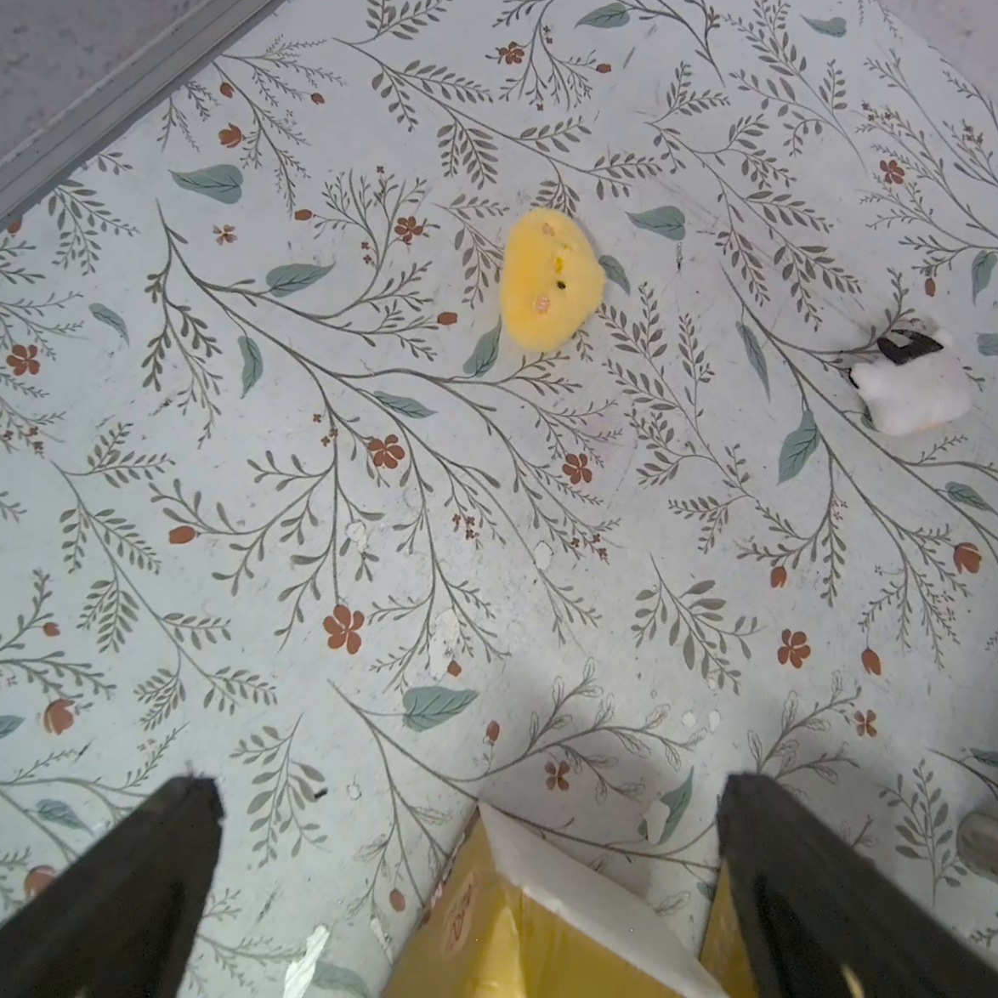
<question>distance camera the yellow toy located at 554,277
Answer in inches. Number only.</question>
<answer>10.0</answer>
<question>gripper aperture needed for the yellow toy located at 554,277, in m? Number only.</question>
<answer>0.048</answer>
